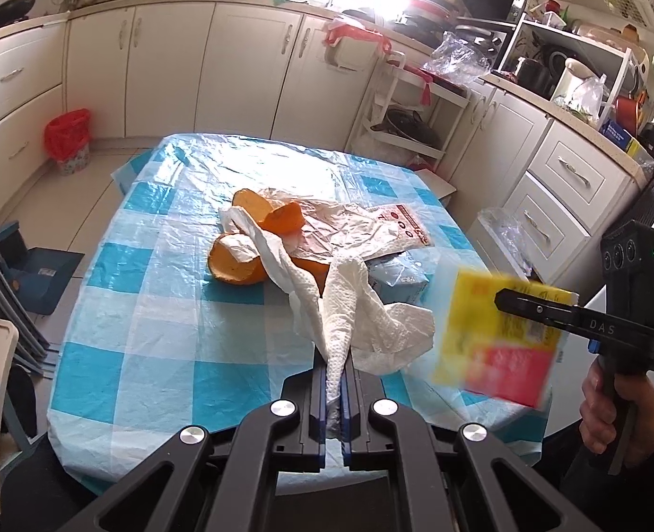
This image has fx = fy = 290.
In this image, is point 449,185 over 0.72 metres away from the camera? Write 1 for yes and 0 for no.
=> 1
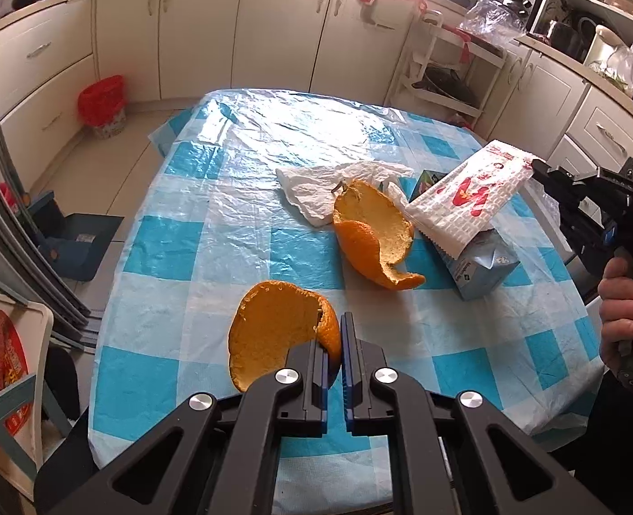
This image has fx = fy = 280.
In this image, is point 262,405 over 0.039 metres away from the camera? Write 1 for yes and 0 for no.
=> 1
